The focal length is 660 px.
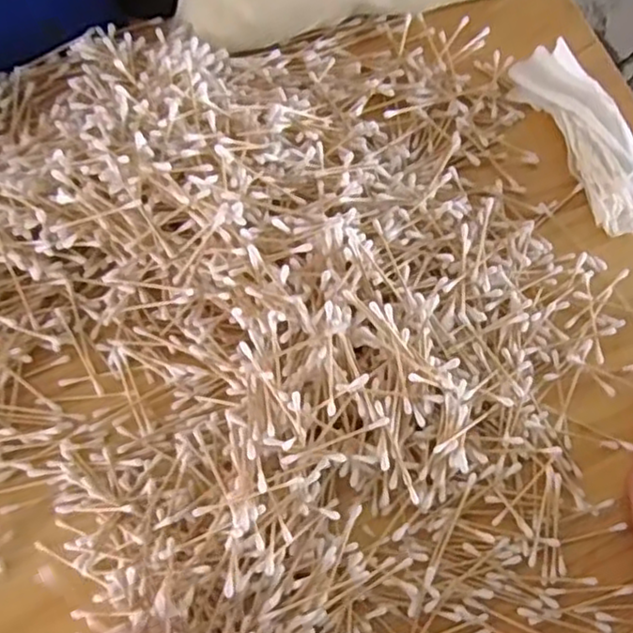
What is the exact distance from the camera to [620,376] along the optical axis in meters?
0.464

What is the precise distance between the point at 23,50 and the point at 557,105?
1.431 ft

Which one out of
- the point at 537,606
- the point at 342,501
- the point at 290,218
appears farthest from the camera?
the point at 290,218

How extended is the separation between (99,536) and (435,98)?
426 millimetres

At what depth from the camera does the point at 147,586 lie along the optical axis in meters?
0.416

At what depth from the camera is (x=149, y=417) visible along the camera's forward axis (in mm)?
491

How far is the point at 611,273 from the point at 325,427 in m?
0.256

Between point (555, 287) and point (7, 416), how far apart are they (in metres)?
0.411

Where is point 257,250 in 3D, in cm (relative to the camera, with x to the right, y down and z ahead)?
(-3.8, -4.3, 48.4)

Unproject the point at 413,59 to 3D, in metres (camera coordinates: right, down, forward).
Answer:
(0.086, -0.214, 0.592)

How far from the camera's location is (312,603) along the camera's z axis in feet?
1.293

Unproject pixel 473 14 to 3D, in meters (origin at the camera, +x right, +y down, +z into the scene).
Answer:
(0.150, -0.276, 0.647)

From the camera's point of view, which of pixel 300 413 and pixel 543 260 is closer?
pixel 300 413

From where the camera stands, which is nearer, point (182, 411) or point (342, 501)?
point (342, 501)

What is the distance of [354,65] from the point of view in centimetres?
59.6

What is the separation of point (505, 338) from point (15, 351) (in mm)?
355

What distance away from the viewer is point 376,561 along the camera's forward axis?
415 mm

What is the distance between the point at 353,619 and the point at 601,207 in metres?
0.359

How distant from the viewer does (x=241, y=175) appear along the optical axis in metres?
0.499

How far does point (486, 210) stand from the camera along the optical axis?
507mm

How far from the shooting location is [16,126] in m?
0.612

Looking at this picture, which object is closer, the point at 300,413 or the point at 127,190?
the point at 300,413

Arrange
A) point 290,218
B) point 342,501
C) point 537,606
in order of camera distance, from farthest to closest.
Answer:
point 290,218 > point 342,501 > point 537,606
